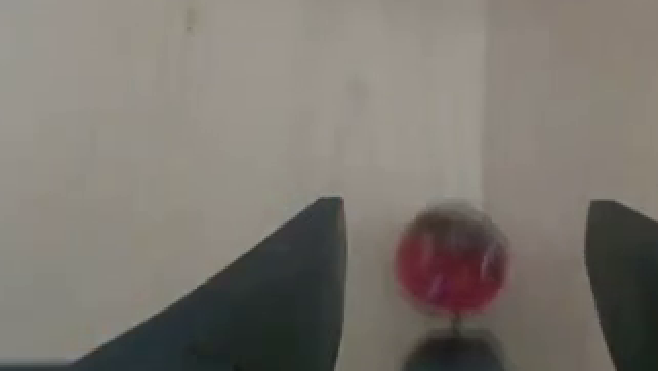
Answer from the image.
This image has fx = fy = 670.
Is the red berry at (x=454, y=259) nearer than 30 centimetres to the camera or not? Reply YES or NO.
YES.
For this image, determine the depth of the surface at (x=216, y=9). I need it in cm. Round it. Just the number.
17
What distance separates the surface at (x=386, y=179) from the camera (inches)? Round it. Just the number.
6
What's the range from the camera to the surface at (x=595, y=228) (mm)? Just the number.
98
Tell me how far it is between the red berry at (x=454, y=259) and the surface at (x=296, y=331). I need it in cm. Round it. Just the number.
7
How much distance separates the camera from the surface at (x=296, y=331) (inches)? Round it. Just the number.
3
